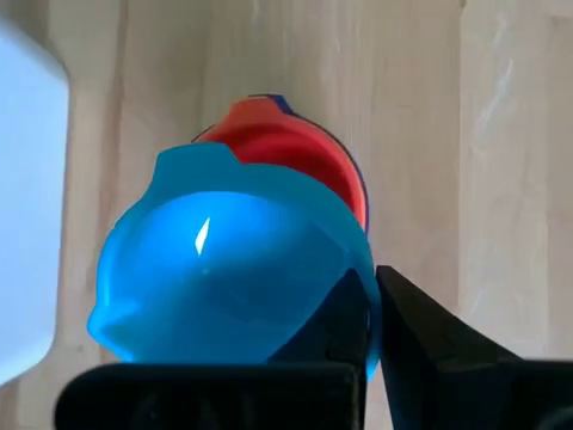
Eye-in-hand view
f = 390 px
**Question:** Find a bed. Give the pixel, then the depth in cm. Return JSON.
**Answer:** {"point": null, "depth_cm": null}

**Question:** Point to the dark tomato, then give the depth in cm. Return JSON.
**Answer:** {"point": null, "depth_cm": null}

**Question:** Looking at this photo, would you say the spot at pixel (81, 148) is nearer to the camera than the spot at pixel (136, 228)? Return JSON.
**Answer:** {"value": false}

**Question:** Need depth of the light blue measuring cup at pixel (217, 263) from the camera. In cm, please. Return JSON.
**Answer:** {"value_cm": 12.4}

